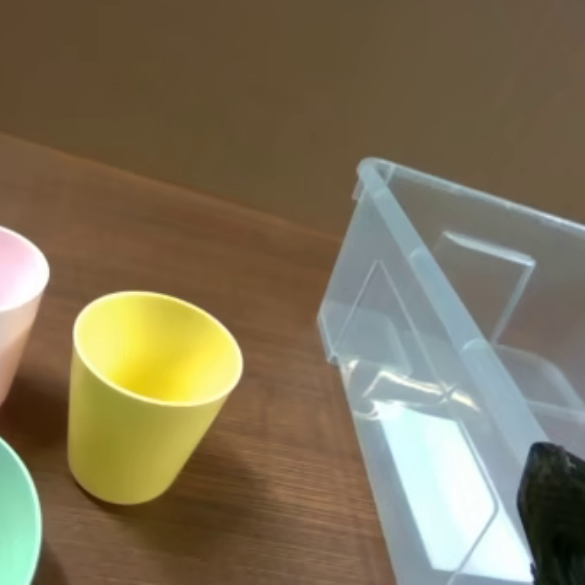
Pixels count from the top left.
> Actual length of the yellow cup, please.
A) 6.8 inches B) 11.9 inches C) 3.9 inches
C
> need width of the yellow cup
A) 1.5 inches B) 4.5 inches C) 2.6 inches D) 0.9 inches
C
